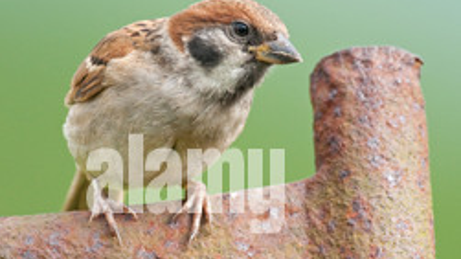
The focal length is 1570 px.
(1) From this vantage point, how far off is the sparrow at pixel (169, 98), in inches? Reply in plain English.
Solution: Its depth is about 15.6 inches.
